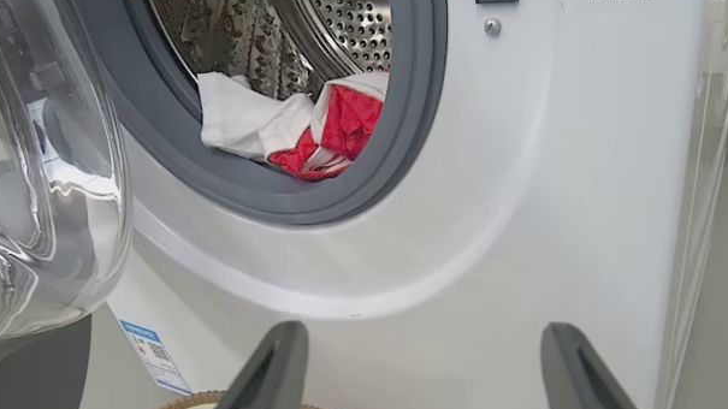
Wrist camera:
From the look of it, the point at (230, 135) is 51.7 centimeters from the camera.
Looking through the camera, the point at (460, 383) is about 44.2 centimeters away.
Between the point at (396, 135) and the point at (580, 125), the more distant from the lens is the point at (396, 135).
Checking the point at (480, 3) against the point at (674, 7), the farther from the camera turns out to be the point at (480, 3).
